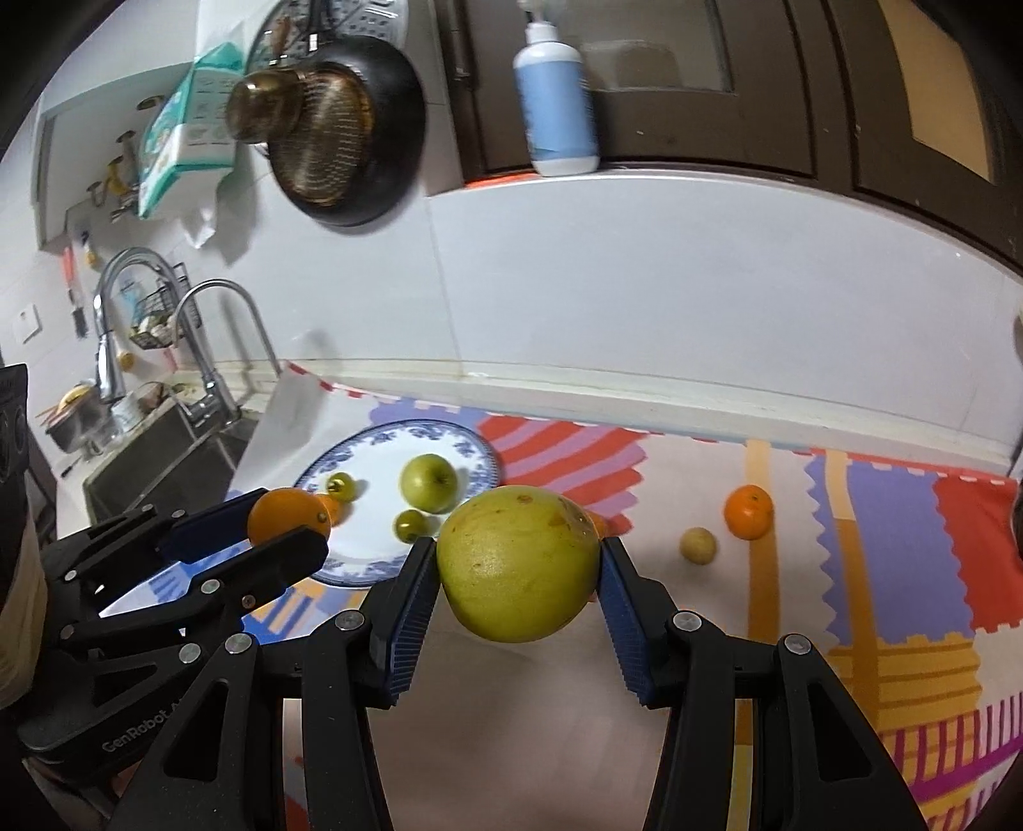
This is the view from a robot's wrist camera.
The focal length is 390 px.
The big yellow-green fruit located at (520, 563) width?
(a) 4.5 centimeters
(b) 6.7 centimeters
a
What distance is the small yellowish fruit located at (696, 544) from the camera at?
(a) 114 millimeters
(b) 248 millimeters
b
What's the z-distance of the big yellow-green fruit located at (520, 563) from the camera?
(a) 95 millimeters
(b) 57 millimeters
a
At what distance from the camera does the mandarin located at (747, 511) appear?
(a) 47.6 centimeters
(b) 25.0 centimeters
b
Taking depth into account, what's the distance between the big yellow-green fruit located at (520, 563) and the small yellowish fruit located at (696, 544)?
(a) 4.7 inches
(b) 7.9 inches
b
